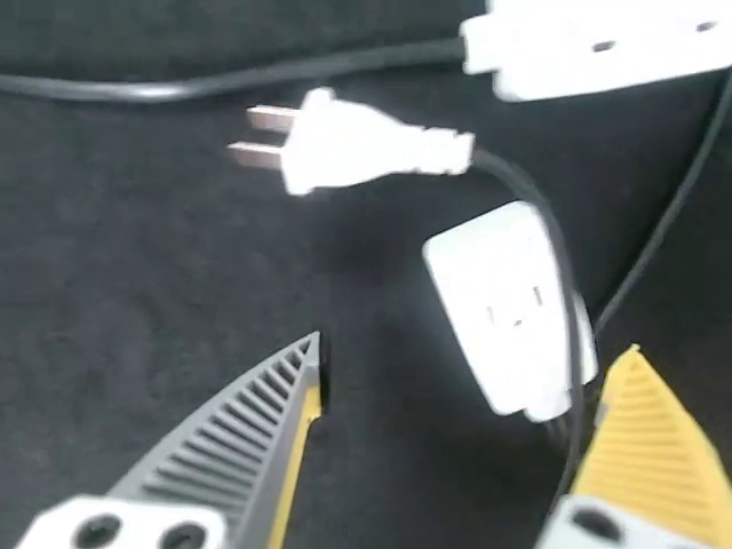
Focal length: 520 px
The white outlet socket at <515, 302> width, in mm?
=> 28 millimetres.
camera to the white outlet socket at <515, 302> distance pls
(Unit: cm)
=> 13.1 centimetres.
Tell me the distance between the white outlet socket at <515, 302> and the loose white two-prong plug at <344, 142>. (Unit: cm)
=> 5.8 centimetres.
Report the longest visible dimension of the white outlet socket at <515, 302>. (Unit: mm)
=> 59 millimetres.
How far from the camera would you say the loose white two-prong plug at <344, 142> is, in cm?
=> 11.7 centimetres.
